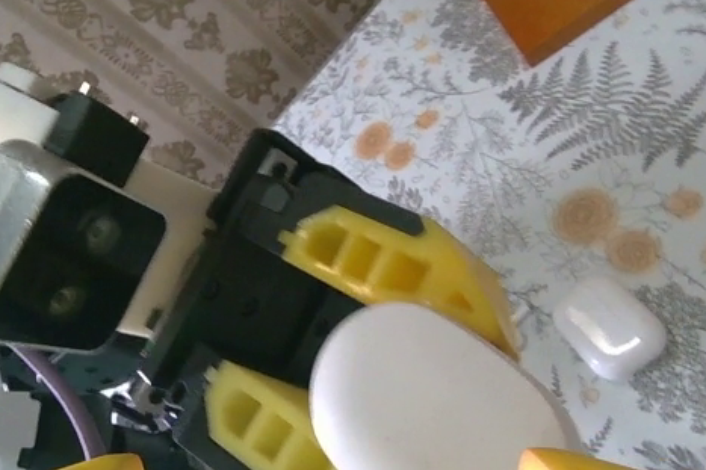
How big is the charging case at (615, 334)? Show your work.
True size ≈ 5.6 cm
Edge pixels: (571, 290), (645, 365)
Size in the image = √((645 - 571)² + (365 - 290)²) = 105 px
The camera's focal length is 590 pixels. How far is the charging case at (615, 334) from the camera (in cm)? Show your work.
Distance from the camera = focal length × true size / size in the image = 590 × 5.6 / 105 = 31.5 cm
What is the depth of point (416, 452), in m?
0.117
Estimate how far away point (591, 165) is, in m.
0.395
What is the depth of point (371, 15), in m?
0.627
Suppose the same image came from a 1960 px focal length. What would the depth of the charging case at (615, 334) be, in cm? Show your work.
Distance from the camera = focal length × true size / size in the image = 1960 × 5.6 / 105 = 104.5 cm
